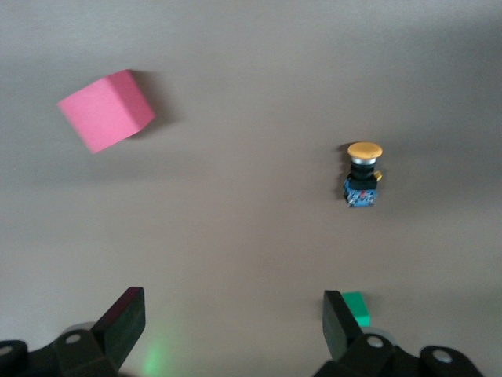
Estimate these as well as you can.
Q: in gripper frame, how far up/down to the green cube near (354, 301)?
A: down 0.142 m
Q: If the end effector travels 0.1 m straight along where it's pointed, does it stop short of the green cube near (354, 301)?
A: yes
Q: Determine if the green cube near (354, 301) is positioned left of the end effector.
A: no
